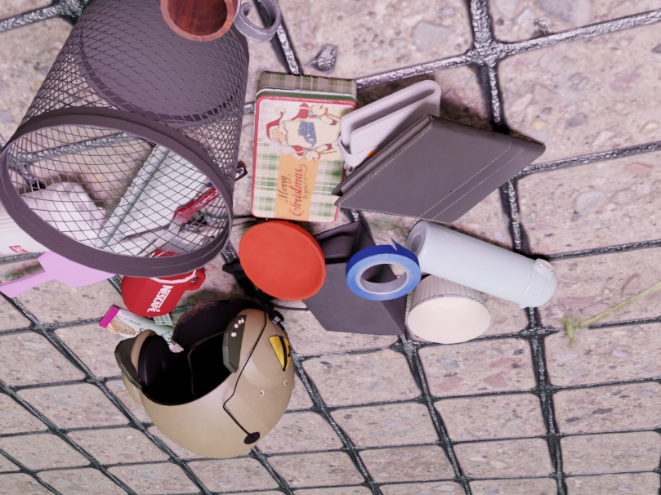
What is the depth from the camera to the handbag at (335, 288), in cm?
109.1
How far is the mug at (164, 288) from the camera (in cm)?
108.8
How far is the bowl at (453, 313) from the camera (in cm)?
108.5
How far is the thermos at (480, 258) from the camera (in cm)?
101.0
